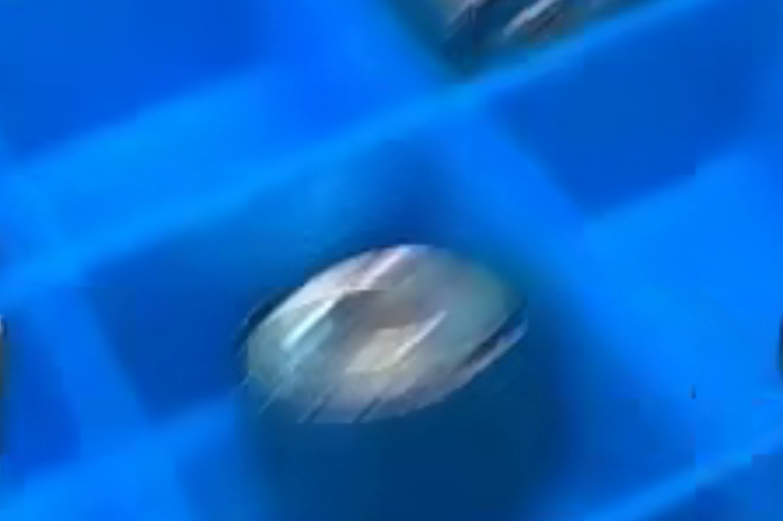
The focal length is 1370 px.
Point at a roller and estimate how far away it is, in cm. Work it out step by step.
Position in the image: (379, 354)
Edges: (259, 462), (551, 365)
Apparent size = √((551 − 259)² + (462 − 365)²) = 308 px
True size ≈ 3.4 cm
Distance from the camera = focal length × true size ÷ apparent size = 1370 × 3.4 ÷ 308 = 15.1 cm
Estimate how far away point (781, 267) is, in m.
0.180
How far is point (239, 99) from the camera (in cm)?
20.9
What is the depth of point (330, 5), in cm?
18.3
